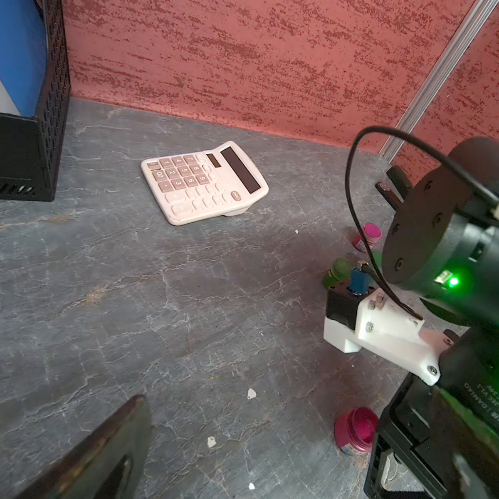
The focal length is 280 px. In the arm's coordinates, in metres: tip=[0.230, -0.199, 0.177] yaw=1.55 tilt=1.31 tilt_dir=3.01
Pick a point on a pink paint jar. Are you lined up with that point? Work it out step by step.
Pink paint jar: pixel (356, 423)
Spot straight below the gripper: (196, 492)
Error right in the image ≈ 0.125 m
Error up in the image ≈ 0.049 m
Image right, in the arm's axes = (cos(yaw), sin(yaw)) = (cos(1.55), sin(1.55)) = (0.021, 1.000)
Image up, in the arm's axes = (-sin(yaw), cos(yaw)) = (-1.000, 0.021)
Move = error right × image right + error up × image up = 0.125 × (0.021, 1.000) + 0.049 × (-1.000, 0.021) = (-0.046, 0.126) m
Target = tip + move = (0.230, -0.199) + (-0.046, 0.126) = (0.184, -0.073) m
Distance to move = √((-0.046)² + 0.126²) = 0.134 m
Lined up (within 0.02 m)? 0.134 ≥ 0.02, so no
